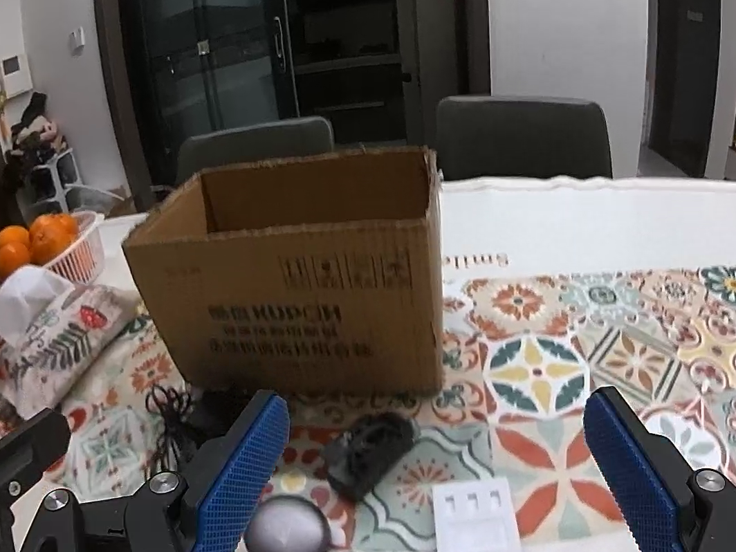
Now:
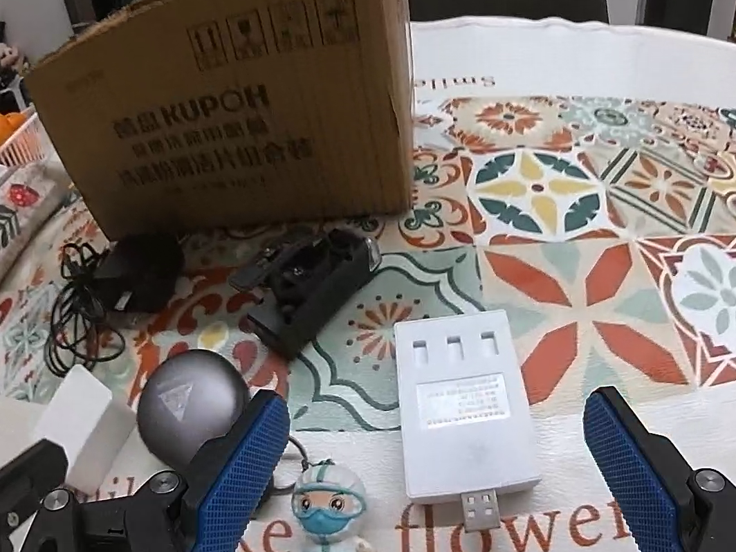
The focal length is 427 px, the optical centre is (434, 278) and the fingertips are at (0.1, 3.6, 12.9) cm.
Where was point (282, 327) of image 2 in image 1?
[351, 482]
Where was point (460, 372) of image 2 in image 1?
[475, 518]
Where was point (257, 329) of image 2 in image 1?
[330, 480]
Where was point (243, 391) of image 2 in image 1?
[324, 521]
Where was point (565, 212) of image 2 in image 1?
[557, 394]
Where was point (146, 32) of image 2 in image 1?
[243, 251]
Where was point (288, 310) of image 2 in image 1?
[356, 471]
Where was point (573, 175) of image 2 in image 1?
[565, 359]
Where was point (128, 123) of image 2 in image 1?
[222, 310]
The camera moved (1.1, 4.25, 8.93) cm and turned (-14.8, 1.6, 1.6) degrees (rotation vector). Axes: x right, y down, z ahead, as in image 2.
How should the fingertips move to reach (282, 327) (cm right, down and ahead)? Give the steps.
Match in image 1: (351, 482)
Lens distortion: noticeable, but triangulation still works here
With the camera's turn undone = (351, 482) rotated by (14.8, -1.6, -1.6) degrees = (350, 362)
Parallax in x = 350 − 282 = 68 px
Pixels from centre = 350 − 434 = -84 px
Depth = (focal length × move right − pixels from centre × move ahead) ÷ parallax = (427 × 1.1 − (-84) × 8.93) ÷ 68 = (469.7 − (-750.12)) ÷ 68 = 1219.82 ÷ 68 = 17.9 cm
Right of the camera ≈ -6.7 cm
Down from the camera ≈ 2.2 cm
From the fingertips = (right, down, depth) − fingertips = (-6.7, 2.2, 17.9) − (0.1, 3.6, 12.9) = (-6.8, -1.4, 5.0) cm
Between the fingers? no
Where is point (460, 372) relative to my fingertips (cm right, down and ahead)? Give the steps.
Match in image 1: (475, 518)
Lens distortion: too large to triangulate
Depth by eye ≈ 16.0 cm
Right of the camera = (x − centre x) × depth ÷ focal length = (460 − 434) × 16.0 ÷ 427 = 1.0 cm
Down from the camera = (y − centre y) × depth ÷ focal length = (372 − 278) × 16.0 ÷ 427 = 3.5 cm
From the fingertips = (right, down, depth) − fingertips = (1.0, 3.5, 16.0) − (0.1, 3.6, 12.9) = (0.9, -0.1, 3.1) cm
Between the fingers? no
